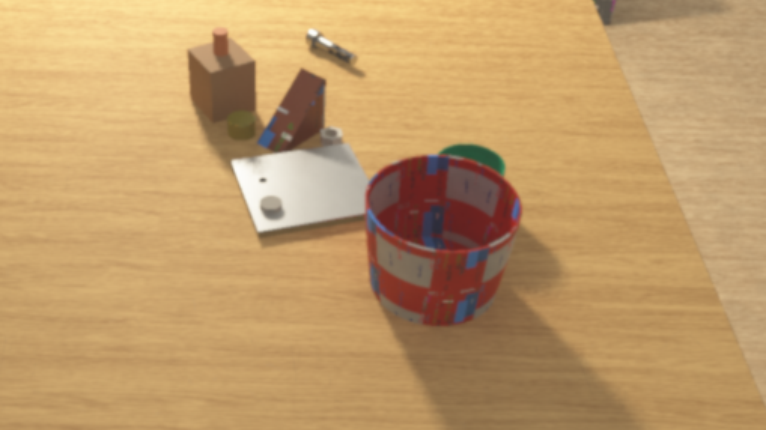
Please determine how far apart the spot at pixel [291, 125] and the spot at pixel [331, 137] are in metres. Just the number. 0.051
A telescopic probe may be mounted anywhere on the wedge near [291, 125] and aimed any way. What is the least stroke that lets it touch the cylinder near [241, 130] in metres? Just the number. 0.011
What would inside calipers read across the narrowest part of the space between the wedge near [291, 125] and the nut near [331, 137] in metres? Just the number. 0.010
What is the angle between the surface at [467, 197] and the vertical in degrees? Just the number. 6
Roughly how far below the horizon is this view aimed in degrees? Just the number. 39
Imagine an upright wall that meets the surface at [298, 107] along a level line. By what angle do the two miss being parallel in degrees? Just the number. 47
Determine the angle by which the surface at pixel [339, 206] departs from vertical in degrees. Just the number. 90
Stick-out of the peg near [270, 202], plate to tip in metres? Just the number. 0.007
